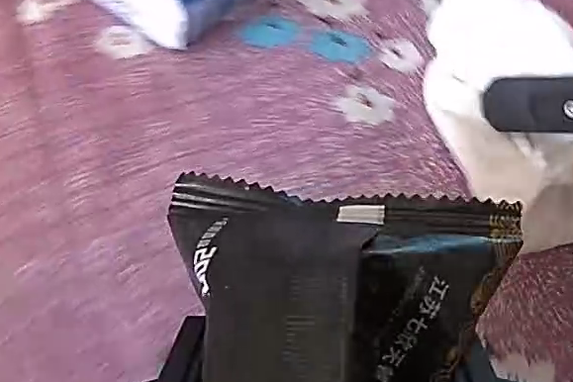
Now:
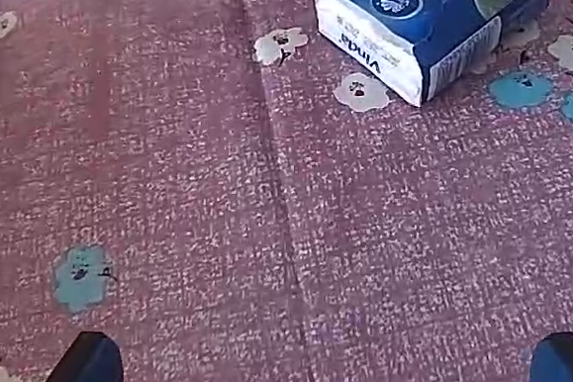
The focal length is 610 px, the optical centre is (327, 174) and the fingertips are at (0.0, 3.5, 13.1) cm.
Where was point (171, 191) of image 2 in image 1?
out of view
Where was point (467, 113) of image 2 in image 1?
[221, 53]
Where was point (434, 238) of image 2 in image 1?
[198, 161]
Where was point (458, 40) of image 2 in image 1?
out of view
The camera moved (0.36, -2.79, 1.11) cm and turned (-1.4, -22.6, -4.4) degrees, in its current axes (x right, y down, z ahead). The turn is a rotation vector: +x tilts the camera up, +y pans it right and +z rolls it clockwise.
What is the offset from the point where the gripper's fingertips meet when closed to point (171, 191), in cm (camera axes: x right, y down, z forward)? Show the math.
Match in image 1: out of view, so can't triangulate
Estimated depth: about 20.0 cm
Right of the camera = (x - centre x) * depth / focal length = (171 - 327) * 20.0 / 610 = -5.1 cm
Down from the camera = (y - centre y) * depth / focal length = (191 - 174) * 20.0 / 610 = 0.6 cm
From the fingertips = (right, down, depth) - fingertips = (-5.1, 0.6, 20.0) - (0.0, 3.5, 13.1) = (-5.1, -2.9, 6.9) cm
Would the fingertips close on that exact spot? no
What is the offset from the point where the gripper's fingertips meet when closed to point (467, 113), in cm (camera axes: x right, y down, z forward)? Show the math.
Match in image 1: (221, 53)
Lens distortion: small
Without the rotation = (221, 53) rotated by (1.4, 22.6, 4.4) degrees = (475, 37)
Shift in y = 37 - 113 = -76 px
Pixels from centre = 37 - 174 = -137 px
Depth = (focal length * move down - pixels from centre * move ahead) / shift = (610 * (-2.79) - (-137) * 1.11) / (-76) = (-1701.9 - (-152.07)) / (-76) = -1549.83 / (-76) = 20.4 cm
Right of the camera = (x - centre x) * depth / focal length = (467 - 327) * 20.4 / 610 = 4.7 cm
Down from the camera = (y - centre y) * depth / focal length = (113 - 174) * 20.4 / 610 = -2.0 cm
From the fingertips = (right, down, depth) - fingertips = (4.7, -2.0, 20.4) - (0.0, 3.5, 13.1) = (4.7, -5.5, 7.3) cm
Would the fingertips close on that exact spot? no
